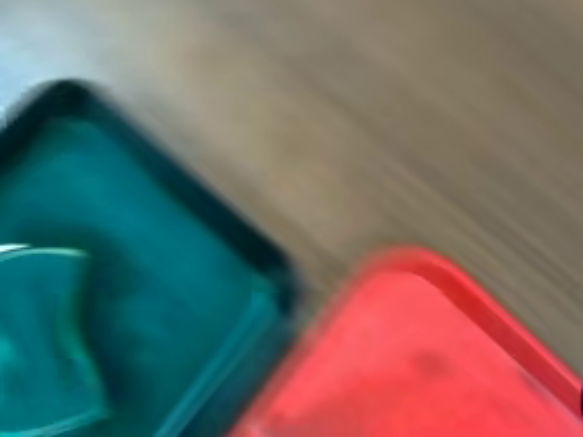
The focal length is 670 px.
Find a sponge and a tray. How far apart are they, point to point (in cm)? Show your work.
Sponge: at (48, 400), depth ≈ 34.7 cm
Tray: at (66, 184), depth ≈ 38.6 cm
Difference in the image plane ≈ 11.0 cm
Depth difference = 38.6 - 34.7 = 3.9 cm
Total distance = √(difference in the image plane² + depth difference²) = √(11.0² + 3.9²) = 11.7 cm
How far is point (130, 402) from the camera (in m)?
0.36
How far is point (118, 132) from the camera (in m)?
0.40
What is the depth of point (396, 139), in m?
0.46
